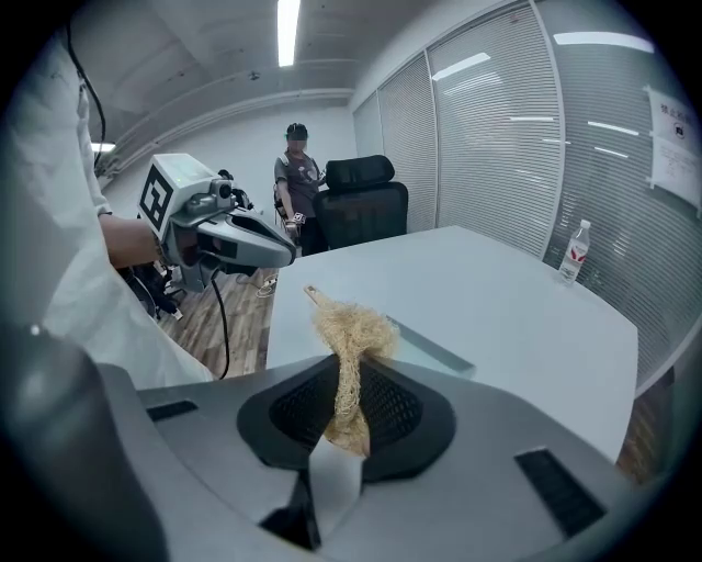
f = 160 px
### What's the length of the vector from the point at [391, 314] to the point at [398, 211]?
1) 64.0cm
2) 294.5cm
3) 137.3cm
1

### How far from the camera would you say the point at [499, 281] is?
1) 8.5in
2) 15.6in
2

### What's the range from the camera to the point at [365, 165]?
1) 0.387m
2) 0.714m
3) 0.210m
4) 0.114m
2

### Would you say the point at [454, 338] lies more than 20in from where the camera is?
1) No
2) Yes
1

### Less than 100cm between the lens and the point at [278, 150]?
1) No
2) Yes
1

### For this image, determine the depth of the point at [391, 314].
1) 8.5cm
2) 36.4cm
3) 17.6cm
2

